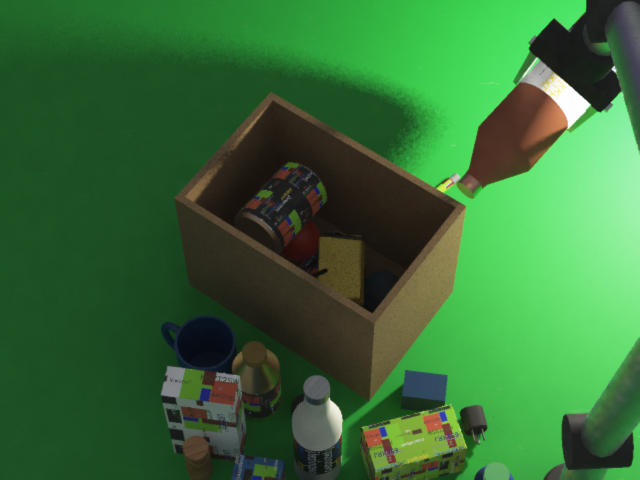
the charger at pixel (474, 422)–the cylinder at pixel (197, 458) distance ... 0.36 m
estimated 3D distance, the block at pixel (423, 391) to pixel (358, 448) ... 0.11 m
the can at pixel (282, 206) → pixel (193, 258) length ... 0.15 m
farthest of the cylinder at pixel (197, 458) and pixel (350, 102) ... pixel (350, 102)
Euclidean distance pixel (406, 196) to pixel (596, 126) ... 0.42 m
